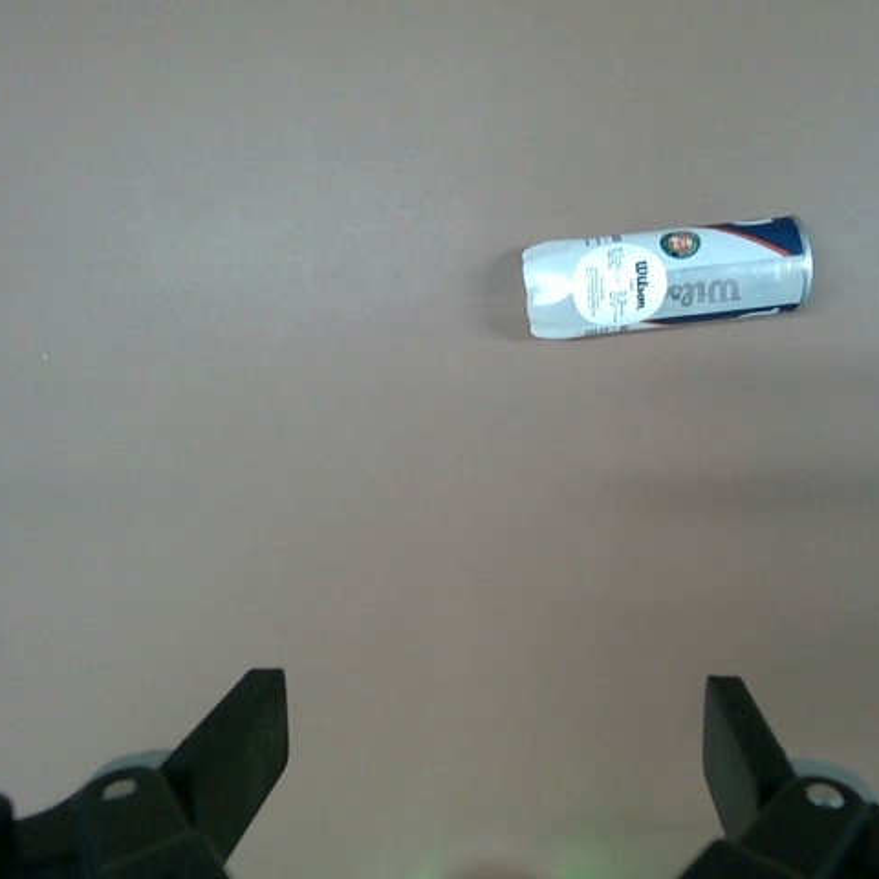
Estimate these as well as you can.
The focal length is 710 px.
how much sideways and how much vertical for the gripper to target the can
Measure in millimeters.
94 right, then 154 up
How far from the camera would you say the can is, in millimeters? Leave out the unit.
522
